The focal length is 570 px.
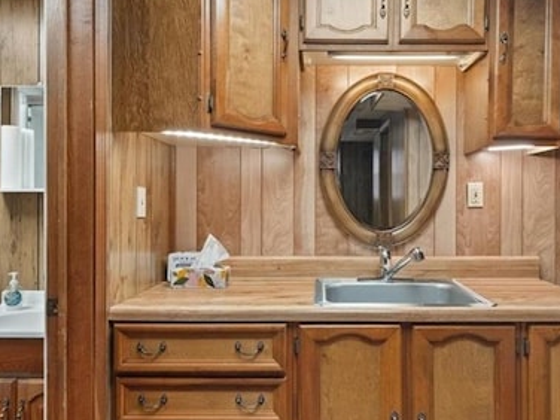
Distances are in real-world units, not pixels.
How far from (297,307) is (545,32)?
1.40 m

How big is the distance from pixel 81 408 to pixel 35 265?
1057 millimetres

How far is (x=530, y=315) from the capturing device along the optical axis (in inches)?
69.9

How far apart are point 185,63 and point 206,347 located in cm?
94

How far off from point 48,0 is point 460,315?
1.61 metres

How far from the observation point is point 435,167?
2511 mm

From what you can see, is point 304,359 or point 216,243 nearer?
point 304,359

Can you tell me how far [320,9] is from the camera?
2.16m

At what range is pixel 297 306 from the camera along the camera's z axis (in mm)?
1851

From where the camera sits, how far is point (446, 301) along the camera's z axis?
7.50 feet

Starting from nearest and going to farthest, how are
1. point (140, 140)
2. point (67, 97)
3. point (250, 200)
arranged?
1. point (67, 97)
2. point (140, 140)
3. point (250, 200)

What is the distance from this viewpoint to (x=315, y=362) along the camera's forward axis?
71.6 inches

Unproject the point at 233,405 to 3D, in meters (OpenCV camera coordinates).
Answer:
(-0.15, 0.64, 1.83)

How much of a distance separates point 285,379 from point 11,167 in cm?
156

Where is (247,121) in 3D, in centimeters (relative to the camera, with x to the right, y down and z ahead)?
(-11, -32, 205)

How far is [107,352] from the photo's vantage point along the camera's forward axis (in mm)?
1824

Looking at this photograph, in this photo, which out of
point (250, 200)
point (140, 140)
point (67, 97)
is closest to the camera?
point (67, 97)

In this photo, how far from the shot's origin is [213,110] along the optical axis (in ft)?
6.41

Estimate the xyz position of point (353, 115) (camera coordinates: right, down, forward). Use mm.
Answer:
(331, -420, 2540)

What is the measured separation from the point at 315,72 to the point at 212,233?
0.85 m

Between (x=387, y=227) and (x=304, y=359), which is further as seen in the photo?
(x=387, y=227)

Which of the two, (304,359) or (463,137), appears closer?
(304,359)

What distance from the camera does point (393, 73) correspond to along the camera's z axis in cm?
251
